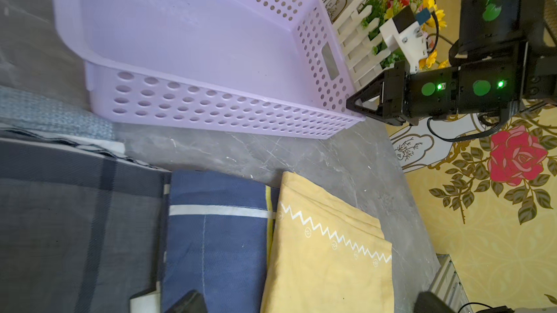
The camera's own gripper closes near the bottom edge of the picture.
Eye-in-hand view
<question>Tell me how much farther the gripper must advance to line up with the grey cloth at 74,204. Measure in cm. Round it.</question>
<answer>6 cm</answer>
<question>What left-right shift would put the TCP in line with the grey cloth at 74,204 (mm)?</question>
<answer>left 151 mm</answer>
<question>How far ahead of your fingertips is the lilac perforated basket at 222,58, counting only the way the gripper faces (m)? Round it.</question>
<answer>0.28 m</answer>
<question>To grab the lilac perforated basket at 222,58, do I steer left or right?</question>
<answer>left</answer>
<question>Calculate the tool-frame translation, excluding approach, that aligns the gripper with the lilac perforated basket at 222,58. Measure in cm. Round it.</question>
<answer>left 12 cm, up 9 cm</answer>
